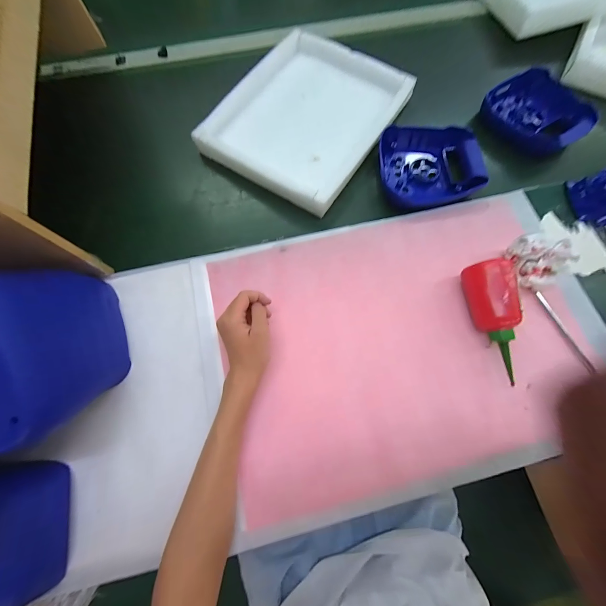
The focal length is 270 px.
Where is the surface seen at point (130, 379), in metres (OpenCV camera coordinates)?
(-0.249, 0.110, 0.393)

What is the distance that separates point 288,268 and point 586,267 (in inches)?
19.63

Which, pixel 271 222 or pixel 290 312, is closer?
pixel 290 312

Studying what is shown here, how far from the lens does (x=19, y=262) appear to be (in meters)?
0.375

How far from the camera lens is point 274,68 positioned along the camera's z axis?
0.574 m

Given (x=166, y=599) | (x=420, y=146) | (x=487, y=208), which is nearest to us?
(x=166, y=599)

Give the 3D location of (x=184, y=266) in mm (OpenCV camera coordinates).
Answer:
(-193, -59, 444)

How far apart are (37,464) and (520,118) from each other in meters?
0.970

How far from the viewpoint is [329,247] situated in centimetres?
45.4

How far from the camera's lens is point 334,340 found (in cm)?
40.3

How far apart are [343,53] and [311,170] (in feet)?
1.040

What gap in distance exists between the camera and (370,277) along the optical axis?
0.432 meters

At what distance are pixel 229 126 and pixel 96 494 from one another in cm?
62.3

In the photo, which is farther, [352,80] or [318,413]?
[352,80]

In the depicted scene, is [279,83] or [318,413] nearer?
[318,413]

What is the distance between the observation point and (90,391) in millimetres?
333

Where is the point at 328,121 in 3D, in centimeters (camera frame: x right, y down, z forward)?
(5.3, -37.6, 56.4)

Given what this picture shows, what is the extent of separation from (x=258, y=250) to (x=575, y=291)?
0.520 m

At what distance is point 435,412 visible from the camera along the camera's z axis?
1.228 feet

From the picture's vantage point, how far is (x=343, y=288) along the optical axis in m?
0.430

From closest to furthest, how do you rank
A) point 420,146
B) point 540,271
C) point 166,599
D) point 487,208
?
point 166,599
point 540,271
point 487,208
point 420,146

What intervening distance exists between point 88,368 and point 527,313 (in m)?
0.633

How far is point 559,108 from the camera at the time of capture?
0.546 meters
